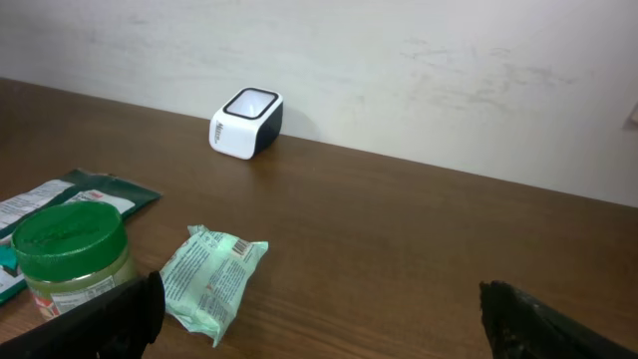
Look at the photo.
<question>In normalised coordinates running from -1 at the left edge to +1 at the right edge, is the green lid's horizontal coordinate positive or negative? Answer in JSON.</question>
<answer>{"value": "negative"}</answer>
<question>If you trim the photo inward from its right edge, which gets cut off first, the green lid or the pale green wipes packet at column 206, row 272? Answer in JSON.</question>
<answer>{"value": "the pale green wipes packet"}</answer>
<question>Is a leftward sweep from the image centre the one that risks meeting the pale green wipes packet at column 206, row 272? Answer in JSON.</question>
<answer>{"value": "yes"}</answer>
